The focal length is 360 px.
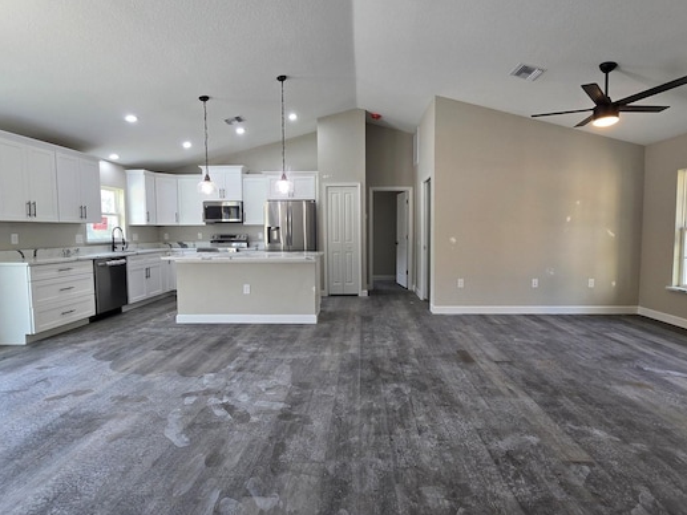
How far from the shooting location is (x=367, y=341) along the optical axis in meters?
4.02

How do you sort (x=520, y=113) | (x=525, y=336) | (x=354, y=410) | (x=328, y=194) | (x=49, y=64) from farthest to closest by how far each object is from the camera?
(x=328, y=194) > (x=520, y=113) > (x=525, y=336) > (x=49, y=64) > (x=354, y=410)

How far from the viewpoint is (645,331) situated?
429 cm

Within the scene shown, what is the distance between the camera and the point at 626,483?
173cm

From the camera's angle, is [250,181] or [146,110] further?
[250,181]

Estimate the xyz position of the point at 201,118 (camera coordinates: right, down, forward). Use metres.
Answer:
(-2.10, -2.07, 5.48)

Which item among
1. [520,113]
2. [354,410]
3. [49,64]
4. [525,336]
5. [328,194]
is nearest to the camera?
[354,410]

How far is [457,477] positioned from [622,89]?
13.7 ft

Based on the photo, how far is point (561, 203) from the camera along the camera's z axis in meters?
5.13

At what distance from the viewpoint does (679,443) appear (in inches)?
80.4

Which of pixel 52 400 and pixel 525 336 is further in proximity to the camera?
pixel 525 336

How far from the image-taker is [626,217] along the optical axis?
5131 millimetres

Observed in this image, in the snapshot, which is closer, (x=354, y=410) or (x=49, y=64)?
(x=354, y=410)

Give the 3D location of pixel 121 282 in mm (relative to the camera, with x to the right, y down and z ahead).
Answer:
(-3320, 366, 5615)

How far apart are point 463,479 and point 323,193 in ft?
18.5

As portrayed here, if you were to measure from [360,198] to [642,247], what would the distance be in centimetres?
443

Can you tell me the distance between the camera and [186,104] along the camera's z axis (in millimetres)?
4893

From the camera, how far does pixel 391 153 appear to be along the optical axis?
7.34 metres

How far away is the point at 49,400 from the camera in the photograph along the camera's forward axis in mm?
2767

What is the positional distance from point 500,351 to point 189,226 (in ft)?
21.2

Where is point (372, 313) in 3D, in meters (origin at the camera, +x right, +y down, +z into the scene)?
(0.44, 0.83, 5.38)

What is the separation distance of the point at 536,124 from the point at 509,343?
10.5 ft

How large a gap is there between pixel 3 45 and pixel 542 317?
6.43 meters
